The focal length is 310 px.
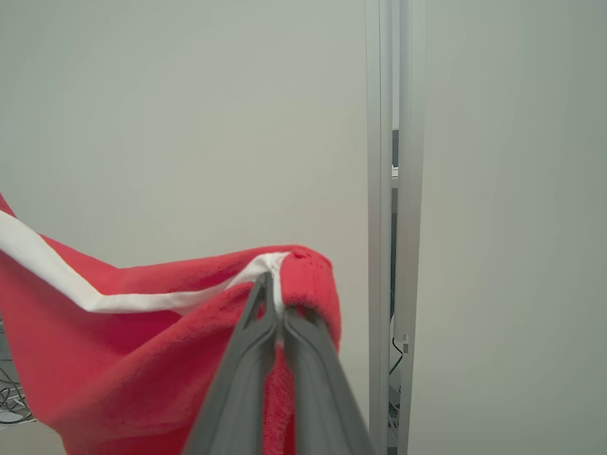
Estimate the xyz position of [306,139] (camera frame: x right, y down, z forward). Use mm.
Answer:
(3, -127, 466)

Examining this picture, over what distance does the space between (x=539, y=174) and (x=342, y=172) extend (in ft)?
0.830

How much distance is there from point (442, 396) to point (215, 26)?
26.75 inches

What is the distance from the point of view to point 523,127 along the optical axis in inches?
16.90

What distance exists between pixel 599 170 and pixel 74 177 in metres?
0.795

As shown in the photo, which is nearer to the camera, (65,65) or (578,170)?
(578,170)

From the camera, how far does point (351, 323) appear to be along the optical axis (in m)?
0.551

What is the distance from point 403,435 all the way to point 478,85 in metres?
0.579

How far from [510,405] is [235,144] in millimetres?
589

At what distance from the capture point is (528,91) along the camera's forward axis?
1.379ft

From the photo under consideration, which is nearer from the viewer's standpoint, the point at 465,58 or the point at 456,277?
the point at 465,58

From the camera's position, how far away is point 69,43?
0.484 meters

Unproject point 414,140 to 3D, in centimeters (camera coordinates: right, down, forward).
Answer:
(15.3, -12.1, 46.1)

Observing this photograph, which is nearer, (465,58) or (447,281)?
(465,58)

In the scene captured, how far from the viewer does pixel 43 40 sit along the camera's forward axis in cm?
49.0

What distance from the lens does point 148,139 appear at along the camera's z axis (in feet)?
1.672

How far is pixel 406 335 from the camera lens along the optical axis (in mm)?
527

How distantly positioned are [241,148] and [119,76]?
0.744 feet

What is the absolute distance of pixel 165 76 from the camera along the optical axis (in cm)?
48.0

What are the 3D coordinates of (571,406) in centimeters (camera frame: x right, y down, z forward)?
(39.1, 26.1, 45.0)

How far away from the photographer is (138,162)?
0.523 metres
